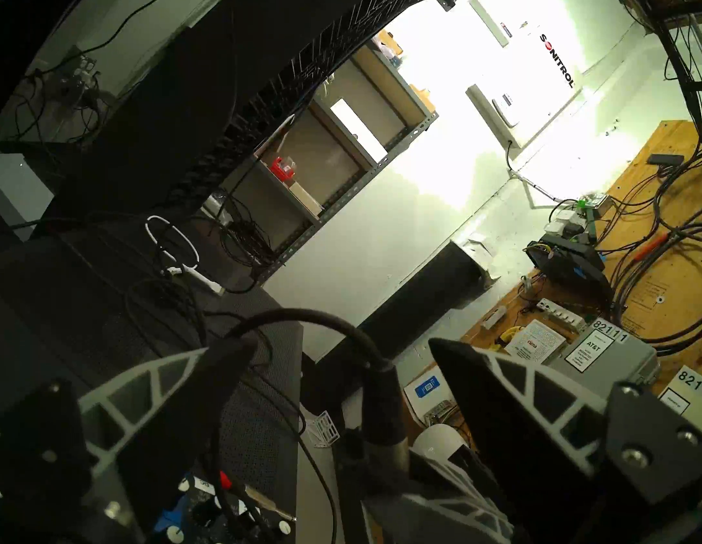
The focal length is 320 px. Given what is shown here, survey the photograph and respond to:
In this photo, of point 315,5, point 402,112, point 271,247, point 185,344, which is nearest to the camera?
point 185,344

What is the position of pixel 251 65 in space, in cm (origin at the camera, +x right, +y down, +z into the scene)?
(-14.2, -29.5, 41.2)

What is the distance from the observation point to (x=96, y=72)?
1.025 metres

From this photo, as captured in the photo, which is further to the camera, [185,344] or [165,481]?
[185,344]

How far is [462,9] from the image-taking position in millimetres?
1532

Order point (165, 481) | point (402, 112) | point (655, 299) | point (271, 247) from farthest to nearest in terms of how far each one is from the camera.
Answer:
point (271, 247) → point (402, 112) → point (655, 299) → point (165, 481)

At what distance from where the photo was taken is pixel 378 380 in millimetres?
99

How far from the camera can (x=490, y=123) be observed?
1.742 meters

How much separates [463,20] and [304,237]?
1.514 metres

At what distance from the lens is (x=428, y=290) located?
5.696 ft

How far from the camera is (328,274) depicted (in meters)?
1.866

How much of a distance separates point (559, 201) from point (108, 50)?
229.6 centimetres

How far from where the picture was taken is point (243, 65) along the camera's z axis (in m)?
0.410

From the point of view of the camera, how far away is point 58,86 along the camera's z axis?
86.4 centimetres

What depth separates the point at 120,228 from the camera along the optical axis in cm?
34.5

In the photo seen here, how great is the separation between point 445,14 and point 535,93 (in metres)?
0.696

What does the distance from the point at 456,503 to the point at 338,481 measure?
5.225 feet

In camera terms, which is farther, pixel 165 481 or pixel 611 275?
pixel 611 275

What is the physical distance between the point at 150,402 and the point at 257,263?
1.510 metres

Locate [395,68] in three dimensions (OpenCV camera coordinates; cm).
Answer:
(22.7, -100.7, 145.7)

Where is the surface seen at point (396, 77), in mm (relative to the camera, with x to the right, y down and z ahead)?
(208, -875, 1338)

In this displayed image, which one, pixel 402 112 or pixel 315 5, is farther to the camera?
pixel 402 112

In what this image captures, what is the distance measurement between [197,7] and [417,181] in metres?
1.413
